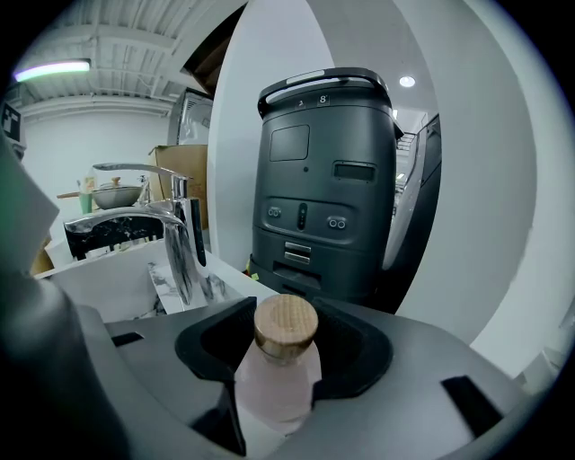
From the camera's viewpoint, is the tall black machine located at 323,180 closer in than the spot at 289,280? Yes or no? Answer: Yes.
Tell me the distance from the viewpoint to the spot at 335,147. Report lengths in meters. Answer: 0.364 meters.
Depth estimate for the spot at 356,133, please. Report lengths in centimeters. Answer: 32.9 centimeters.
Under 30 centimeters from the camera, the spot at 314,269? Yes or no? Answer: No.
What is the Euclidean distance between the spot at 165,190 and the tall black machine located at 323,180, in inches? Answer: 27.2 inches.
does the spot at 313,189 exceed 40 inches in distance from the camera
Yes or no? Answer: No.
